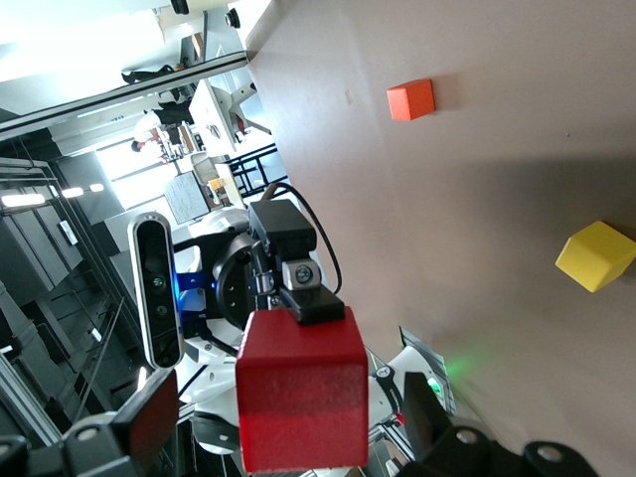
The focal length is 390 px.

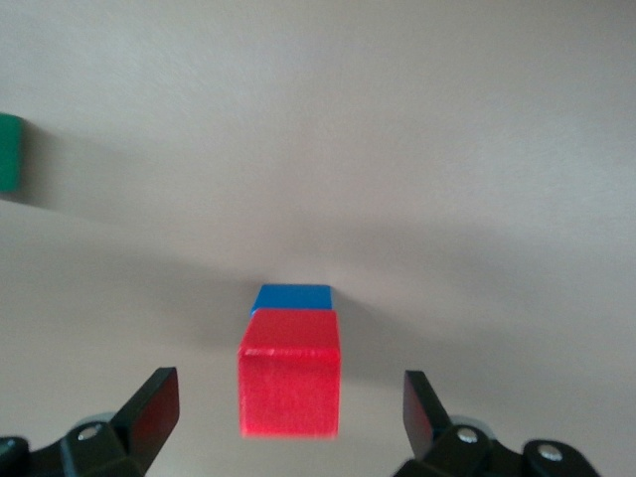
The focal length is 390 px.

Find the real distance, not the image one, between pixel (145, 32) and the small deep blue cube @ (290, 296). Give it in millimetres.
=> 190
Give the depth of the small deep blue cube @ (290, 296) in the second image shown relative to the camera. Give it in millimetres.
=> 254
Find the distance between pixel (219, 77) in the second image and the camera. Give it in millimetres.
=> 244
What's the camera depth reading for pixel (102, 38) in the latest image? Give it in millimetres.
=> 239
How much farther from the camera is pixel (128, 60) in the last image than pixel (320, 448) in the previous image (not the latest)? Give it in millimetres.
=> 107
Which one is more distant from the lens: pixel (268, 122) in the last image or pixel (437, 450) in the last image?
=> pixel (268, 122) in the last image
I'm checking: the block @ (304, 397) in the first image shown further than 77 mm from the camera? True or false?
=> true
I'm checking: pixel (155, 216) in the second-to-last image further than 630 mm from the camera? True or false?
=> false
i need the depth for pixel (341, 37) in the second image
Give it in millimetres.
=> 240
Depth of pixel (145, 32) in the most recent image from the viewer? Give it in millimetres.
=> 238
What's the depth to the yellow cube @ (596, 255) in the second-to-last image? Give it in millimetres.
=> 395
